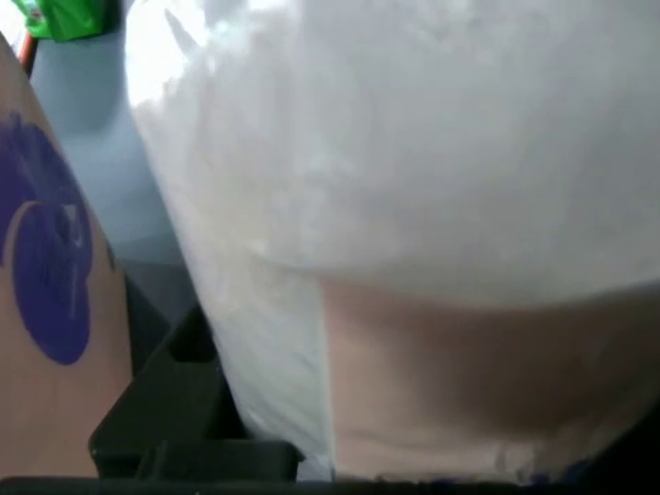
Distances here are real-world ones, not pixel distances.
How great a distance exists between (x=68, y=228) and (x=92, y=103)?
228 millimetres

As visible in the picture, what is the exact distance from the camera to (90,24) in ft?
1.418

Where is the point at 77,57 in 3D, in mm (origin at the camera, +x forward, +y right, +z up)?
(408, -218, 166)

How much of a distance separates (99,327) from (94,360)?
0.017m

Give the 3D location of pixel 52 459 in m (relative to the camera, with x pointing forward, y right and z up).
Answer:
(0.138, -0.080, -0.062)

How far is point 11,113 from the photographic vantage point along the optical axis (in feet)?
0.495

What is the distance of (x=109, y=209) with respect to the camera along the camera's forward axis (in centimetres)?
29.2

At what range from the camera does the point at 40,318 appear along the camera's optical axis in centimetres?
14.2

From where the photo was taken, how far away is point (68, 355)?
15.3cm

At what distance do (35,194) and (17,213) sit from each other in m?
0.017

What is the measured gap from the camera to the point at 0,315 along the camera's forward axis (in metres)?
0.125

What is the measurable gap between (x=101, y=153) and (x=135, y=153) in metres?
0.022

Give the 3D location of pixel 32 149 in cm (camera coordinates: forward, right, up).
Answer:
(16.1, -10.0, 3.3)

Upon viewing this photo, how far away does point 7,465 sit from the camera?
0.403 ft

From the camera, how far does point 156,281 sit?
0.258m

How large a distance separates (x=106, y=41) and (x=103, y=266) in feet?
1.012

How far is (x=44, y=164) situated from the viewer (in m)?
0.169
